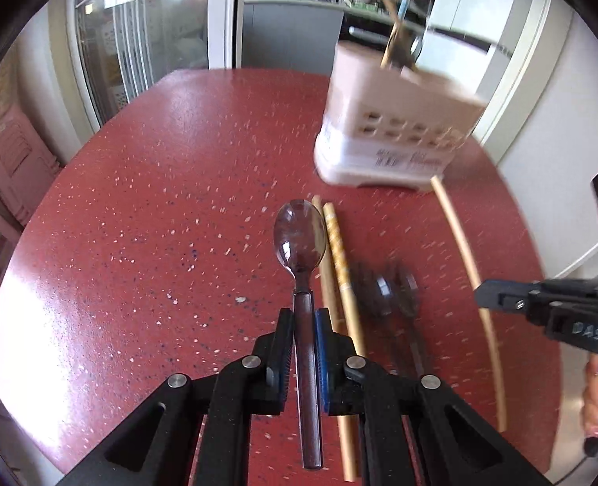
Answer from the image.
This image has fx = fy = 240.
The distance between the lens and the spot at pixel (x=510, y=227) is 24.9 cm.
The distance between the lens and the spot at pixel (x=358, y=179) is 23.1 cm.
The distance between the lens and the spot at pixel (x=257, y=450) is 10.9 cm.
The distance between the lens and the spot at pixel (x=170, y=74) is 43.4 cm.
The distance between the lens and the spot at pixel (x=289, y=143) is 27.3 cm.
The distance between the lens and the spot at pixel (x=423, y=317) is 17.0 cm.
